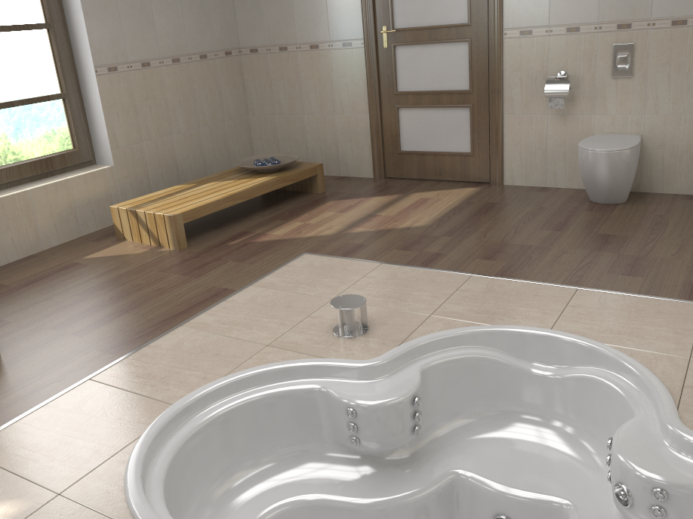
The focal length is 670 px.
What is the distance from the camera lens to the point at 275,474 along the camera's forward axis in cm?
254

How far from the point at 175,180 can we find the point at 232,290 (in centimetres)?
213

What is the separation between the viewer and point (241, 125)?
227 inches

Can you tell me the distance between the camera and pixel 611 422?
240 cm

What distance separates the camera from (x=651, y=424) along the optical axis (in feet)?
6.93

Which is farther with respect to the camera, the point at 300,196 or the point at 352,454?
the point at 300,196

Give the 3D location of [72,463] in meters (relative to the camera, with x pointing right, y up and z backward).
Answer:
(-0.85, -0.64, -2.09)

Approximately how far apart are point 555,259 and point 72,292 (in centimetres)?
250

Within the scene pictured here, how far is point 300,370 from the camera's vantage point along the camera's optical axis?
2535 millimetres

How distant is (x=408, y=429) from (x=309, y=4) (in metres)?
3.78

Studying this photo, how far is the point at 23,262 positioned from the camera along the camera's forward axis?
407 cm

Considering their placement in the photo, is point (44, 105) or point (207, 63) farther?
point (207, 63)

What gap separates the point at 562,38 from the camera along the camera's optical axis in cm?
430

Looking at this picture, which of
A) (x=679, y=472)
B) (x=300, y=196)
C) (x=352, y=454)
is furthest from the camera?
(x=300, y=196)

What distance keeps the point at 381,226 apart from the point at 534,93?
1.43 m

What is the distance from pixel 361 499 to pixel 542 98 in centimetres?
311

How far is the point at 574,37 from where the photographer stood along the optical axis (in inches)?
168

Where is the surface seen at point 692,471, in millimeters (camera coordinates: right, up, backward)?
(975, -596, -1893)

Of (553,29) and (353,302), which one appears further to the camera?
(553,29)

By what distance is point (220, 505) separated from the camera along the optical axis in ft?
7.85

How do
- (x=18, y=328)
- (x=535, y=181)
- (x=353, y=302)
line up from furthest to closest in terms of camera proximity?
(x=535, y=181) > (x=18, y=328) > (x=353, y=302)

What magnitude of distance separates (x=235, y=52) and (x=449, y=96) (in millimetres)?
1921

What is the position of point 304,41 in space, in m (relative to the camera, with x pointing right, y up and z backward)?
(-0.33, 1.73, -5.28)
